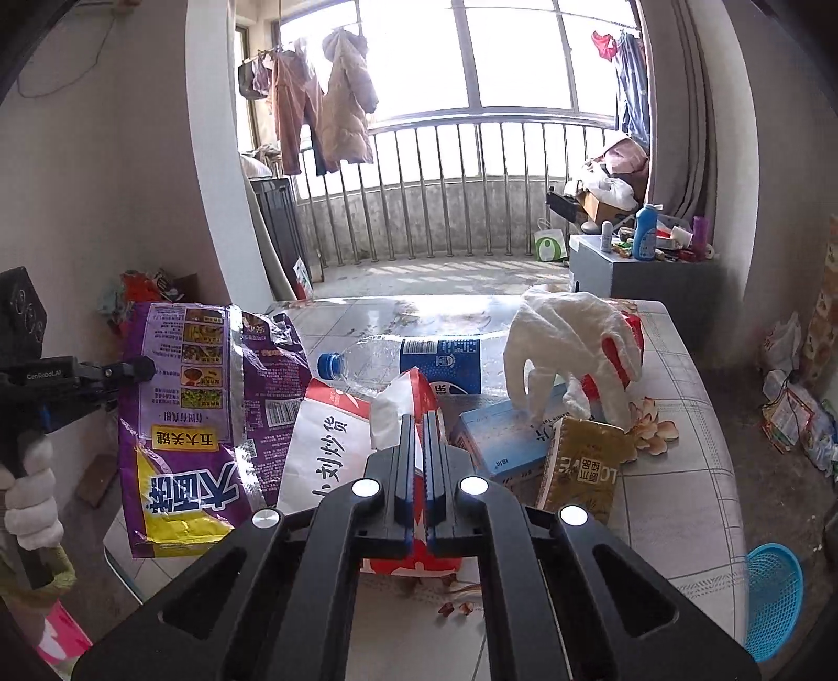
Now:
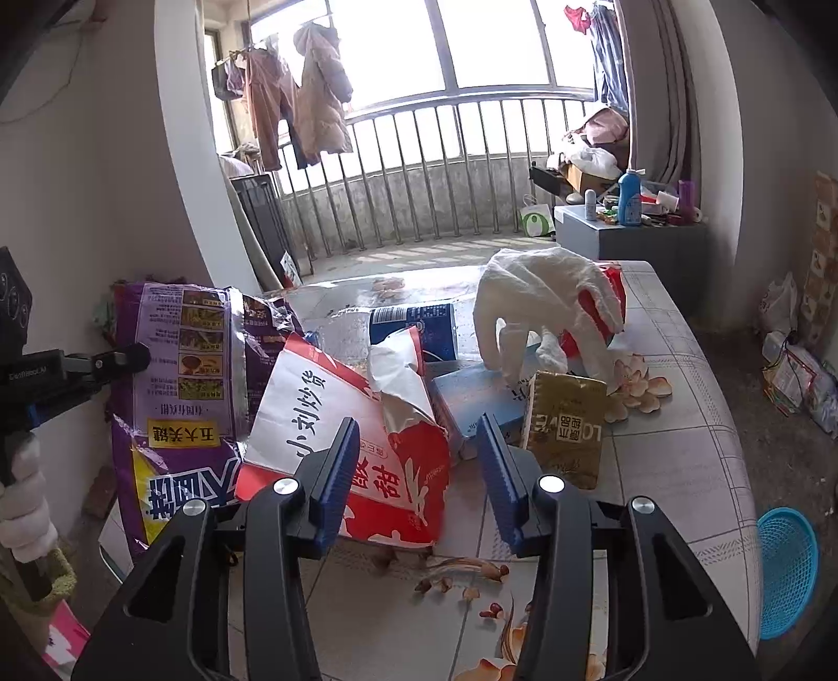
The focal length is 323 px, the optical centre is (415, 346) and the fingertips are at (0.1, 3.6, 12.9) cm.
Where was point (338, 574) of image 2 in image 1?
[366, 595]
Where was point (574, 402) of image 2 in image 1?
[595, 447]
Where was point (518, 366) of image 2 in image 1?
[543, 408]
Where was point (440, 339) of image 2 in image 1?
[468, 374]
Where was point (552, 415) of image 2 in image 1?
[575, 458]
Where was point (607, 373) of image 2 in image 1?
[624, 420]
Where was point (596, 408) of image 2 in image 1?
[613, 453]
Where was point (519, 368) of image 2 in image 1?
[544, 409]
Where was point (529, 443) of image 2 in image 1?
[553, 483]
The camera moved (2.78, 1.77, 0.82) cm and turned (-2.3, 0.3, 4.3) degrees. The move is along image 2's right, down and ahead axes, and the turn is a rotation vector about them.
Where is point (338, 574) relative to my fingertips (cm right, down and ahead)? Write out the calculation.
In image 1: (366, 595)
Lens distortion: too large to triangulate
Estimated depth ~ 17.1 cm
Right of the camera ~ -5.1 cm
Down from the camera ~ 15.2 cm
Offset = (right, down, depth) - fingertips = (-5.1, 15.2, 17.1) - (0.1, 3.6, 12.9) = (-5.2, 11.6, 4.2) cm
If I closed now, would that point be between the fingertips? no
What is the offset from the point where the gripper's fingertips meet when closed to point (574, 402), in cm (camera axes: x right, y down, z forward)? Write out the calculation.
In image 1: (595, 447)
Lens distortion: too large to triangulate
Estimated depth ~ 19.0 cm
Right of the camera ~ 10.3 cm
Down from the camera ~ 3.6 cm
Offset = (right, down, depth) - fingertips = (10.3, 3.6, 19.0) - (0.1, 3.6, 12.9) = (10.2, 0.0, 6.1) cm
If I closed now, would that point be between the fingertips? no
